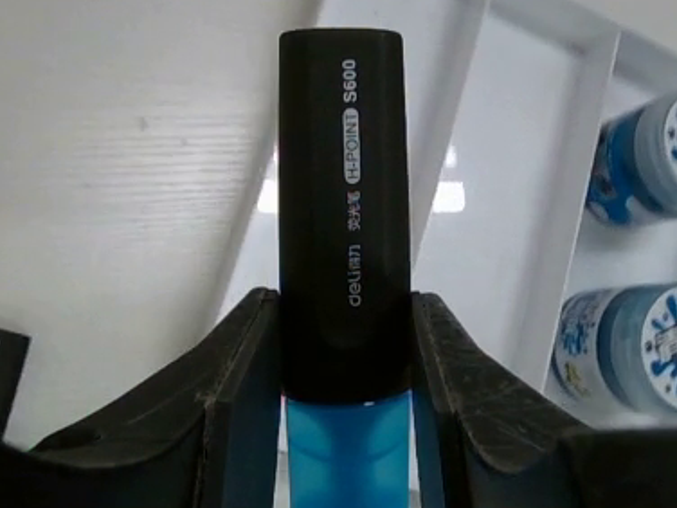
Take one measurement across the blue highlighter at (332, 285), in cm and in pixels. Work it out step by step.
Actual size ≈ 2.5 cm
Endpoints: (279, 286), (409, 284)
Apparent size = √((409 - 279)² + (286 - 284)²) = 130 px
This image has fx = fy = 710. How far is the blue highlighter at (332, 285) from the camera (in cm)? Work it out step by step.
Depth = focal length × actual size / apparent size = 710 × 2.5 / 130 = 13.7 cm
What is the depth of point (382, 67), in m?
0.135
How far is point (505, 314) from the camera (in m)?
0.373
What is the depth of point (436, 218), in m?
0.367
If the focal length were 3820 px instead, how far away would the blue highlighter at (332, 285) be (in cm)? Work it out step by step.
Depth = focal length × actual size / apparent size = 3820 × 2.5 / 130 = 73.5 cm
